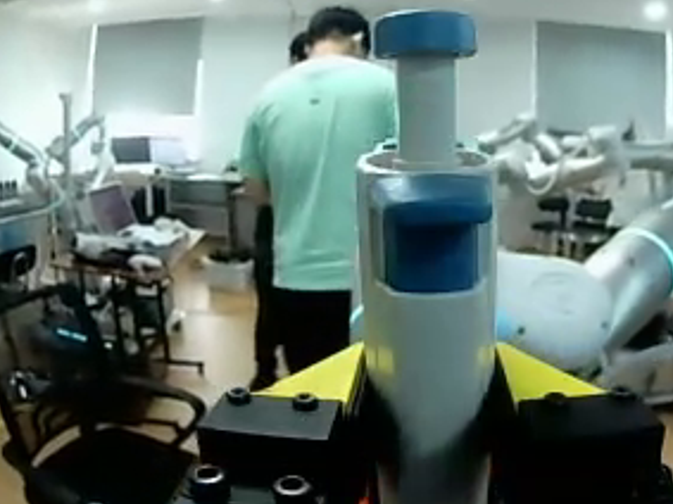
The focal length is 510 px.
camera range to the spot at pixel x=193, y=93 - 5.45 m
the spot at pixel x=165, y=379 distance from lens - 2.48 m
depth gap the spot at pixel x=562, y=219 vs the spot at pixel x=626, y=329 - 3.49 m
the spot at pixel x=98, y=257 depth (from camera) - 1.87 m
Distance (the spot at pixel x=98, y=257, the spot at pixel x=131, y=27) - 4.73 m
